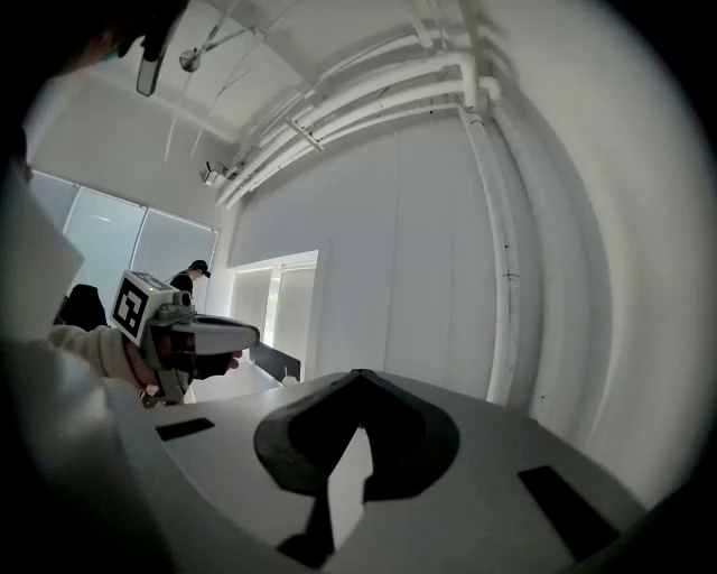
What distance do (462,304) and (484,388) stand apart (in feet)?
1.216

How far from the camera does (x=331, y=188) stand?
1218mm

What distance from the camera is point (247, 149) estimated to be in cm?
145.6

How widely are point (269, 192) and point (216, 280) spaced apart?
5.254 ft

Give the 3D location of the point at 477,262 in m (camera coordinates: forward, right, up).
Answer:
(0.642, 0.508, 0.098)

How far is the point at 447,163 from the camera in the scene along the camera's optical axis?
76.3 cm

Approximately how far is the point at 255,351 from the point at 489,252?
1794 mm

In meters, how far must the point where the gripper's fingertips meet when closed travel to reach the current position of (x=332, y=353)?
0.939

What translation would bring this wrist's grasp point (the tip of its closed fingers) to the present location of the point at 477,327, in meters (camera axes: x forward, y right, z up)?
(0.499, 0.492, -0.122)

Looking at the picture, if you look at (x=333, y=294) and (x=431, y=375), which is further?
(x=333, y=294)

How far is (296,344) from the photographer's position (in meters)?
1.342

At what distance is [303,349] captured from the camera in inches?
50.52

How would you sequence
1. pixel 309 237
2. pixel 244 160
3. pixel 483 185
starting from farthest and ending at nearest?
pixel 244 160 → pixel 309 237 → pixel 483 185

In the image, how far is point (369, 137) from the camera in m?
1.118

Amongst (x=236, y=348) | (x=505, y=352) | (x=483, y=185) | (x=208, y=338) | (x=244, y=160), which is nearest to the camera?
(x=208, y=338)

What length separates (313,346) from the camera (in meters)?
1.040

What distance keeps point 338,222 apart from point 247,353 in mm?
1509

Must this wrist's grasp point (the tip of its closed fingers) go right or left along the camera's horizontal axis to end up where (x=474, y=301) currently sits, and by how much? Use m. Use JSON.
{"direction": "right", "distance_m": 0.487}

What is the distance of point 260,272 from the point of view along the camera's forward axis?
1.866m

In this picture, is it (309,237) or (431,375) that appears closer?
(431,375)

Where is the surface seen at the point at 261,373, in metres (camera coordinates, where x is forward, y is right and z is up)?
(1.199, -0.823, -0.737)

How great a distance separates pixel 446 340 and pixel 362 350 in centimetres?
42.7

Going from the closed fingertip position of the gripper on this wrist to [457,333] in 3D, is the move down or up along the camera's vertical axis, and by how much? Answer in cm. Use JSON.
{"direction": "down", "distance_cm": 15.1}

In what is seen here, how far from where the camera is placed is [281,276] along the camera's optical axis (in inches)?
63.70

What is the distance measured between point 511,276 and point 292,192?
1867 millimetres

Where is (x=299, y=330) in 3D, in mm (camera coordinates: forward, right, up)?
(1350, -509, -375)

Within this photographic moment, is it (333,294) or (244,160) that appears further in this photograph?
(244,160)
